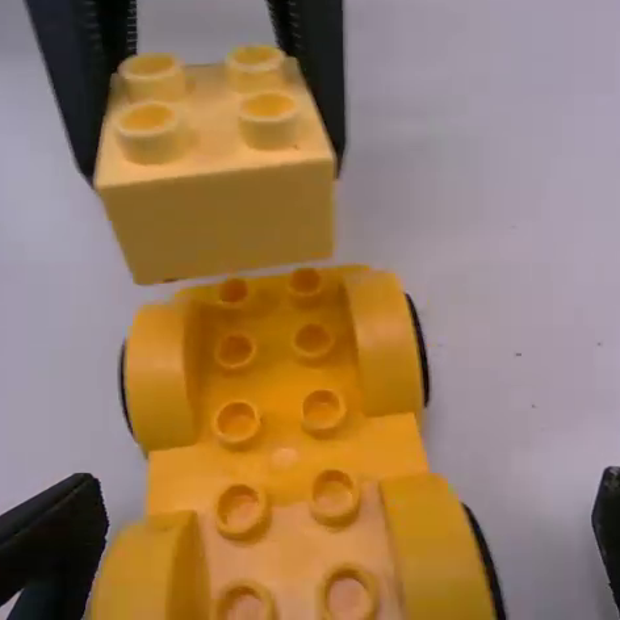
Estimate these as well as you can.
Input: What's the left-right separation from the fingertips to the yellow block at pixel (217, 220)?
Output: 1.9 cm to the left
